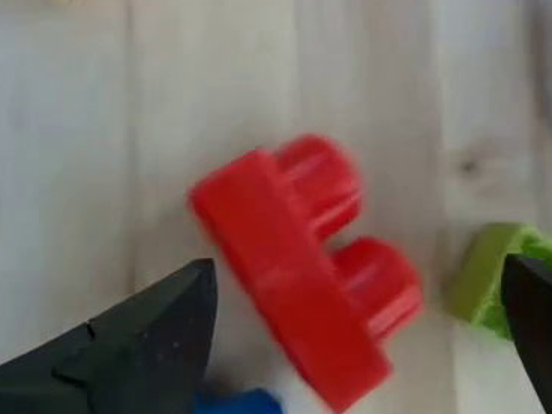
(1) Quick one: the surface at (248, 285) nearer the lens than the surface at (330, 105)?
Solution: yep
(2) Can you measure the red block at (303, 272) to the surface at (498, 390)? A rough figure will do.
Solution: 88 mm
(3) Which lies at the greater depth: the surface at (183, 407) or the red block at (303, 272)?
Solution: the red block at (303, 272)
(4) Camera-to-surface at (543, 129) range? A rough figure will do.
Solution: 152 mm
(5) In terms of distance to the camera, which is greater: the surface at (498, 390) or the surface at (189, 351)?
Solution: the surface at (498, 390)
